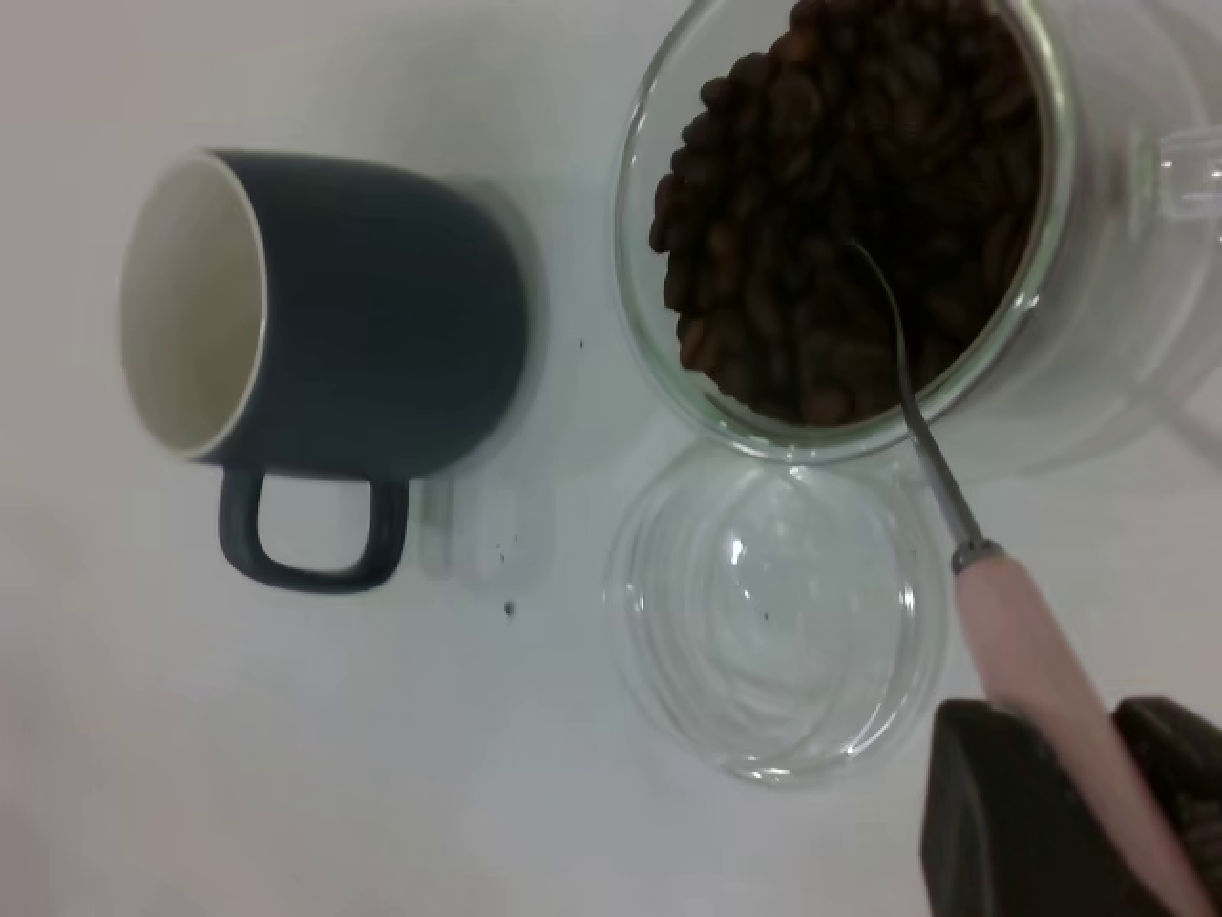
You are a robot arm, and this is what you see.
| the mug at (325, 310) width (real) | 11.1 cm |
